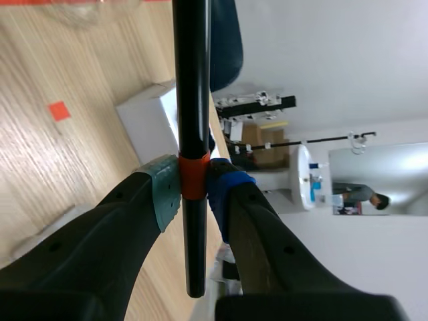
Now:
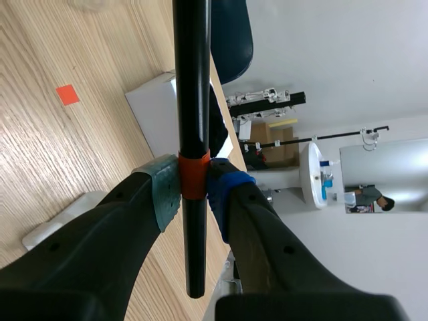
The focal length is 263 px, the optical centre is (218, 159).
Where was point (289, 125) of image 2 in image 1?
[280, 127]
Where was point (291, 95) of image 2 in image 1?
[282, 98]
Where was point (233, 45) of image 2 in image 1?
[223, 55]
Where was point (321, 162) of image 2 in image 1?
[310, 165]
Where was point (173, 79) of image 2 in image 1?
[162, 96]
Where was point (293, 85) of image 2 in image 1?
[284, 89]
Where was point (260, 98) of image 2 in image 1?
[251, 101]
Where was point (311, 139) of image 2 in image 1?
[300, 142]
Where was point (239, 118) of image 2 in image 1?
[231, 119]
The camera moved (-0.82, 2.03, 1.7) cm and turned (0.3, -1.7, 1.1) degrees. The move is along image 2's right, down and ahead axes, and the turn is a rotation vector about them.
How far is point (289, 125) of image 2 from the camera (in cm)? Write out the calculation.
Match in image 1: (280, 127)
Lens distortion: small
Corrected for the turn = (280, 127) rotated by (-0.3, 1.7, -1.1) degrees = (288, 127)
Disparity in y = 127 - 125 = 2 px, too small to triangulate
Estimated depth ≈ 249.7 cm
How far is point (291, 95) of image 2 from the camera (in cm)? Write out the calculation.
Match in image 1: (282, 98)
Lens distortion: small
Corrected for the turn = (282, 98) rotated by (-0.3, 1.7, -1.1) degrees = (289, 98)
Disparity in y = 98 - 95 = 3 px, too small to triangulate
Estimated depth ≈ 182.1 cm
